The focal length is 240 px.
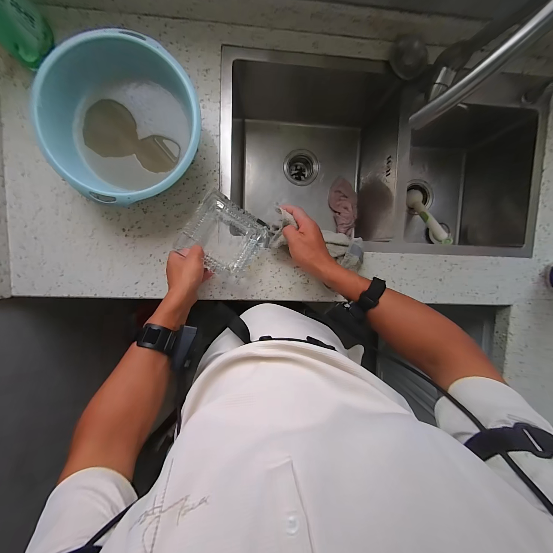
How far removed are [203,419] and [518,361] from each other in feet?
2.631

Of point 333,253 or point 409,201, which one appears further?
point 409,201

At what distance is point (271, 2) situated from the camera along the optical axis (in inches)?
18.55

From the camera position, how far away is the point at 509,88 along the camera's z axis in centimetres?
57.3

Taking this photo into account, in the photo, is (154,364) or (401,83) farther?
(401,83)

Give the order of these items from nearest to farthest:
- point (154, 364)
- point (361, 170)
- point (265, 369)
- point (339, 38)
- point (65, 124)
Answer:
point (265, 369)
point (154, 364)
point (65, 124)
point (339, 38)
point (361, 170)

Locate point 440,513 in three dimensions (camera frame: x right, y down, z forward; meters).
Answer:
(0.111, 0.160, 0.161)

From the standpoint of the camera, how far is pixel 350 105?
0.747m

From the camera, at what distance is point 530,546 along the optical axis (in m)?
0.143

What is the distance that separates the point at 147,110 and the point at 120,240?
0.876 feet

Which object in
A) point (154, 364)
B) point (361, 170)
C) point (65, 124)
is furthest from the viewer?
point (361, 170)

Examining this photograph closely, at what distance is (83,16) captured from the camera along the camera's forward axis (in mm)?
484

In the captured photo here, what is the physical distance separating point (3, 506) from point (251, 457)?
2.108 feet

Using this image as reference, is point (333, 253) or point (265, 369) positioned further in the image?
point (333, 253)

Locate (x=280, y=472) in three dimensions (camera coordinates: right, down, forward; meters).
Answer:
(0.004, 0.168, 0.205)

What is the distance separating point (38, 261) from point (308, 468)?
0.650 meters

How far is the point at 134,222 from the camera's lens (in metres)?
0.525

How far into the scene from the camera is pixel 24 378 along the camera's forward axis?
1.741 ft

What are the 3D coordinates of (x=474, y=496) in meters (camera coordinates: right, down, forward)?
(0.140, 0.155, 0.169)

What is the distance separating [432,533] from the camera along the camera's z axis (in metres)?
0.154

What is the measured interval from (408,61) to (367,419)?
2.304ft

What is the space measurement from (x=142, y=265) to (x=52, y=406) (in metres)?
0.422

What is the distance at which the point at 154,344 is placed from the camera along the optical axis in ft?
1.183
